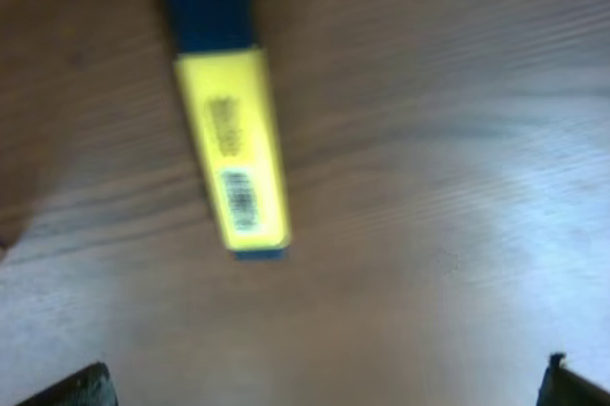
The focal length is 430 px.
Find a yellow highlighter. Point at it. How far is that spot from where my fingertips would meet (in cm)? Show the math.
Where the fingertips would meet: pixel (326, 386), depth ≈ 9.5 cm
Yellow highlighter: pixel (220, 63), depth ≈ 13.4 cm
Forward = object depth − fingertip depth = 13.4 − 9.5 = 3.9 cm
Right of the fingertips ≈ -3.3 cm
Down from the fingertips ≈ -8.6 cm
Straight-line distance = √(forward² + right² + down²) = √(3.9² + (-3.3)² + (-8.6)²) = 10.0 cm
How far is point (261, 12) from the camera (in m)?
0.14
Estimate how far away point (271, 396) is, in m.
0.25
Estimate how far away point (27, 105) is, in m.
0.16
